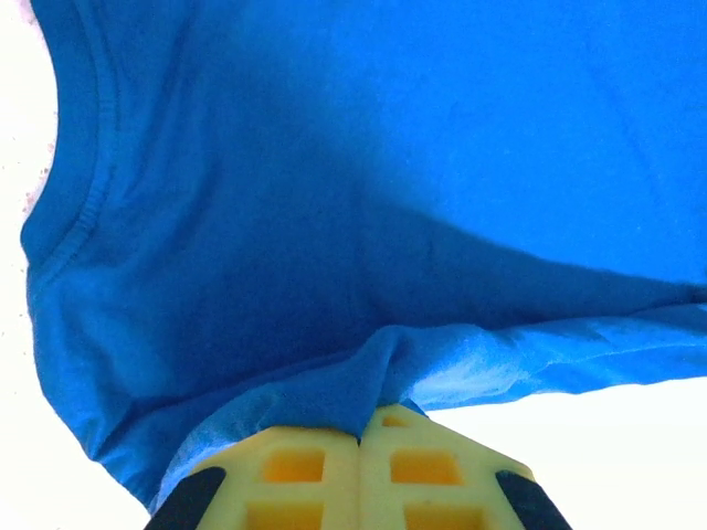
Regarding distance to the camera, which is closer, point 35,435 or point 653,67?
point 35,435

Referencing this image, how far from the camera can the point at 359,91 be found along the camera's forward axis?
0.247 meters

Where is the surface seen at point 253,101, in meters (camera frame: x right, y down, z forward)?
(-0.052, -0.086, 0.225)

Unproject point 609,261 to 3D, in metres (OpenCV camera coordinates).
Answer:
(0.210, -0.003, 0.351)

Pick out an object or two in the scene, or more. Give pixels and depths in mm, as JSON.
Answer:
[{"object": "t-shirt", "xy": [331, 221], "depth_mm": 250}]

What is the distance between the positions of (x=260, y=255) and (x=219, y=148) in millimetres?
60

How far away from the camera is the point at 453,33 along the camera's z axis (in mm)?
269

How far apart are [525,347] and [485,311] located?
0.035 metres

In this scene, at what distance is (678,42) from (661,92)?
1.74 inches

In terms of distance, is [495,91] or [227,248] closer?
[227,248]

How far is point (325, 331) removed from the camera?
254 millimetres

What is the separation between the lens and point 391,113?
25.8 cm

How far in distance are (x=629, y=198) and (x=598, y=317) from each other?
0.336 ft

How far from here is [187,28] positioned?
20.7 cm

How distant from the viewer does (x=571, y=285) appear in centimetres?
33.4

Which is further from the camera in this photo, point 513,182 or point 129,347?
point 513,182

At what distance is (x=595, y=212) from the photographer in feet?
1.108

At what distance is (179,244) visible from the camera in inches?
8.55
